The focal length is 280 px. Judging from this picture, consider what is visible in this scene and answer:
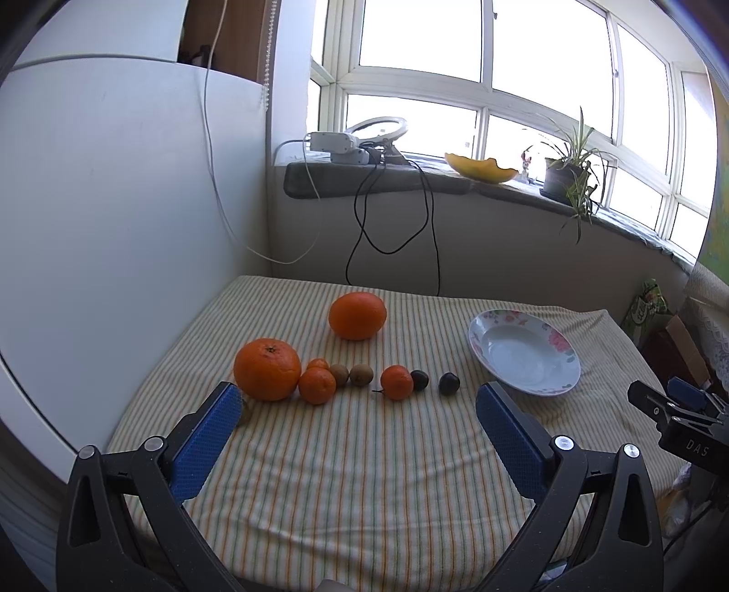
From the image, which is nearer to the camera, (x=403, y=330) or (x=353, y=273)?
(x=403, y=330)

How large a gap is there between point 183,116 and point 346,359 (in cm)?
40.6

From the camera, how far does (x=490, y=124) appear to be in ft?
3.434

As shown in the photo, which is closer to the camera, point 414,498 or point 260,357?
point 414,498

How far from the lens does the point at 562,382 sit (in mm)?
278

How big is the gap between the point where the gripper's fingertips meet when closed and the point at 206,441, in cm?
7.6

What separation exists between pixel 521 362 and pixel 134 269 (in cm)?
51.5

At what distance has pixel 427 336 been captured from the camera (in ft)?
1.272

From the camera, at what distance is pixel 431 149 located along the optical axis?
1.180 m

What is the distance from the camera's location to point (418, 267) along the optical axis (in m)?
0.655

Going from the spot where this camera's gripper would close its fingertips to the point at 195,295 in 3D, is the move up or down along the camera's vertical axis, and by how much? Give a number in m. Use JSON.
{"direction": "up", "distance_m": 0.045}

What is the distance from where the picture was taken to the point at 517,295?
26.07 inches

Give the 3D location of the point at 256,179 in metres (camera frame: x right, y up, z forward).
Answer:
(-0.222, 0.268, 0.539)

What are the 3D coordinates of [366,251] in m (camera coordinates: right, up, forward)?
(0.017, 0.119, 0.644)

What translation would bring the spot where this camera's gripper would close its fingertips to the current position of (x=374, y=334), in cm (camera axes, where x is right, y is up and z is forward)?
(2.2, -0.8, 24.0)

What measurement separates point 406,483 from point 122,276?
1.191 feet

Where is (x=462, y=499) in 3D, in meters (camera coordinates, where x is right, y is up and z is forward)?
(0.092, -0.174, 0.188)

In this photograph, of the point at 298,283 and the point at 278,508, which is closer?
the point at 278,508

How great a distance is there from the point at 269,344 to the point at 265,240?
1.401 ft

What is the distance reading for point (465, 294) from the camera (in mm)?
679

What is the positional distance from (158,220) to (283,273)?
426mm

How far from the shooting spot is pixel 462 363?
345 mm

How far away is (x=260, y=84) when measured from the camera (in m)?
0.432

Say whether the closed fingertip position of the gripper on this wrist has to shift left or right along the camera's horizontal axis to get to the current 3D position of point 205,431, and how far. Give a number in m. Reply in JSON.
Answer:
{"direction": "left", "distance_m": 0.050}

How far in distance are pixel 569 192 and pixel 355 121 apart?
1.046 meters

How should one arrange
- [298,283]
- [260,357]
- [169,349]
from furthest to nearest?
[298,283], [169,349], [260,357]

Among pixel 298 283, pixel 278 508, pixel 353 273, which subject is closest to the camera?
pixel 278 508
